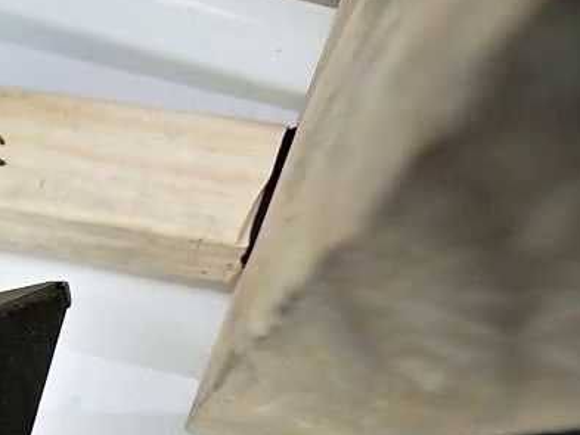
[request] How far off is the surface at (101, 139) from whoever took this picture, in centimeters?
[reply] From the lens, the surface at (101, 139) is about 10.2 centimeters away.
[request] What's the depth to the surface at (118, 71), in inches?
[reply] The surface at (118, 71) sits 6.4 inches from the camera.
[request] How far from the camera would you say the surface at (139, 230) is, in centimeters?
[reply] The range from the camera to the surface at (139, 230) is 9.4 centimeters.
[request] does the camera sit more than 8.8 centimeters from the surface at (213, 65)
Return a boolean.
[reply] true
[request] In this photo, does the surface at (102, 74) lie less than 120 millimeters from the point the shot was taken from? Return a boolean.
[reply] false
